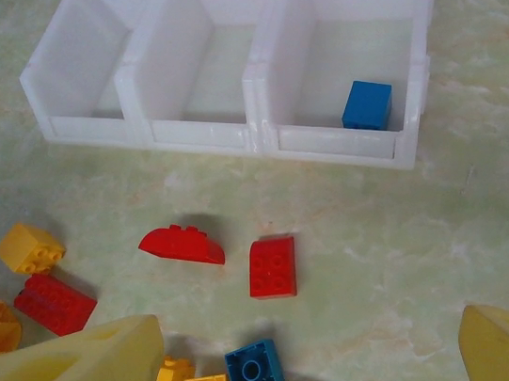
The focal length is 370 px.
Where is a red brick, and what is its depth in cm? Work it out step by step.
Position in the image: (273, 266)
Endpoints: (271, 237), (273, 298)
Span in pixels = √((273 − 271)² + (298 − 237)²) = 61 px
Real span ≈ 4.9 cm
Depth = focal length × real span / span in pixels = 370 × 4.9 / 61 = 29.7 cm
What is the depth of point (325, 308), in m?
0.276
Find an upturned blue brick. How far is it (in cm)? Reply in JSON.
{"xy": [253, 370], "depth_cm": 25.7}
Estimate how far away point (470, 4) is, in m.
0.348
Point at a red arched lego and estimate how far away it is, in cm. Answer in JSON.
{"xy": [182, 246], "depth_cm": 28.8}
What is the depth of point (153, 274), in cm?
32.0
